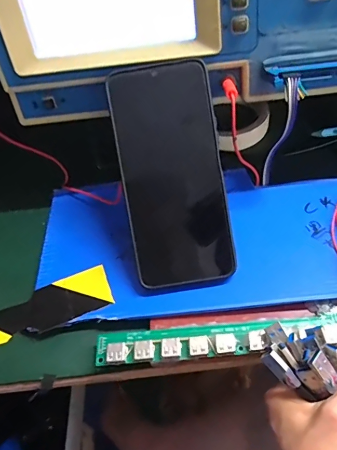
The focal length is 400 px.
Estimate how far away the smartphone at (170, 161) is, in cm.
30.1
